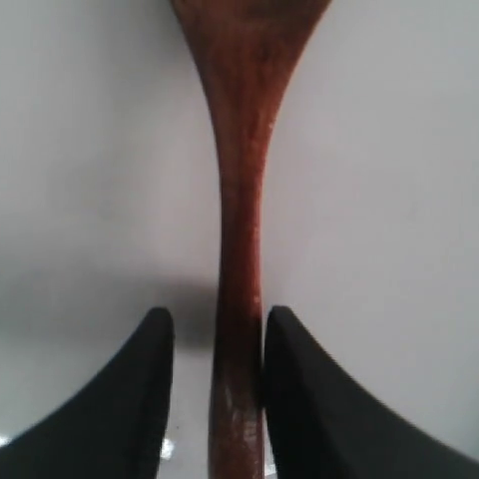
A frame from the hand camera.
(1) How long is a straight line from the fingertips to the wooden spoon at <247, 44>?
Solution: 70 millimetres.
